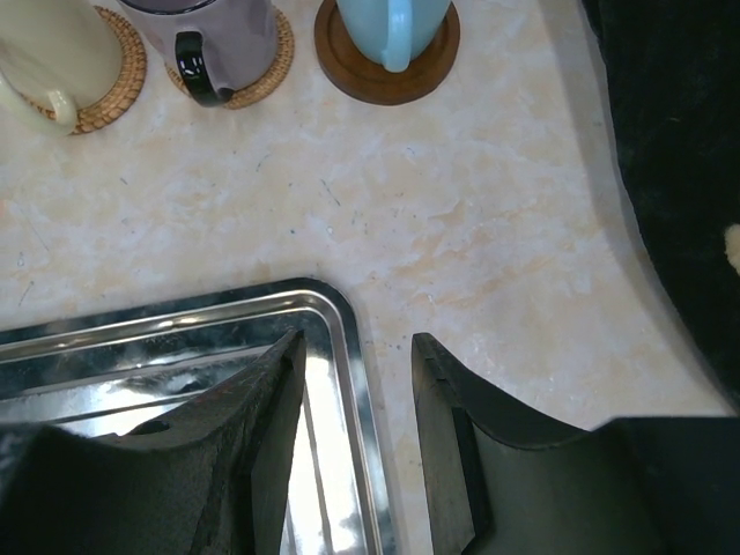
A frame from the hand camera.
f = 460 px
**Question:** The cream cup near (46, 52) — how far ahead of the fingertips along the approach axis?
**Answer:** approx. 8.2 inches

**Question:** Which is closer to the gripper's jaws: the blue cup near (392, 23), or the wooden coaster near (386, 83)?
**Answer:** the blue cup

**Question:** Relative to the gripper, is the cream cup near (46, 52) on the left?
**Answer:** yes

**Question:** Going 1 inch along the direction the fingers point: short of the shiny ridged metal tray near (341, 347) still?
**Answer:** yes

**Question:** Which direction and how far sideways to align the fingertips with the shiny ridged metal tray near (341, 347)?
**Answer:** 0.6 inches to the left

